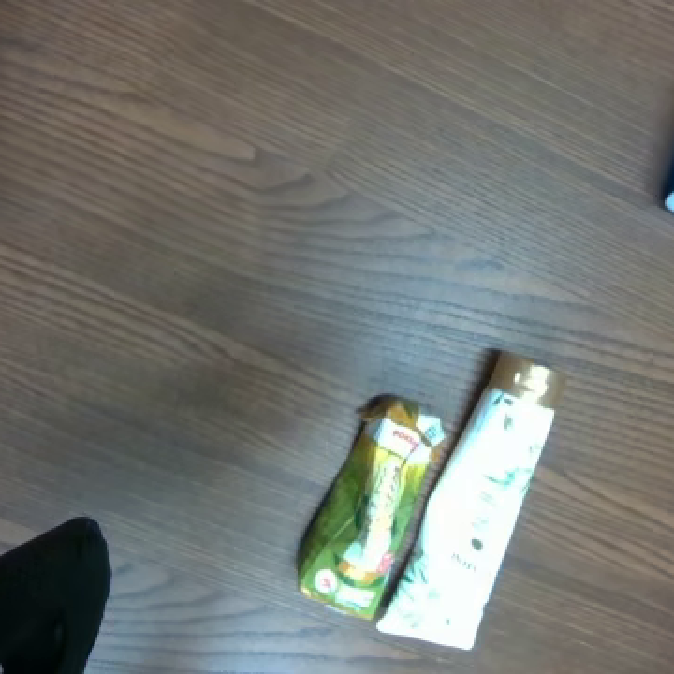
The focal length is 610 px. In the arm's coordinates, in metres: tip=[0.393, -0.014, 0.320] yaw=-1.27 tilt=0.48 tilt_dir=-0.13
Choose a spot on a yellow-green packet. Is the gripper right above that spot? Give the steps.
Yellow-green packet: at (358, 530)
Going straight down, the gripper lands at: (315, 379)
Gap right in the image ≈ 0.024 m
Gap up in the image ≈ -0.090 m
Image right, in the arm's axes = (cos(yaw), sin(yaw)) = (cos(-1.27), sin(-1.27)) = (0.296, -0.955)
Image up, in the arm's axes = (-sin(yaw), cos(yaw)) = (0.955, 0.296)
Move = gap right × image right + gap up × image up = 0.024 × (0.296, -0.955) + (-0.090) × (0.955, 0.296) = (-0.079, -0.050) m
New position = tip + move = (0.393, -0.014) + (-0.079, -0.050) = (0.314, -0.064) m
Length of the move = √((-0.079)² + (-0.050)²) = 0.093 m
Lined up (within 0.02 m)? 0.093 ≥ 0.02, so no
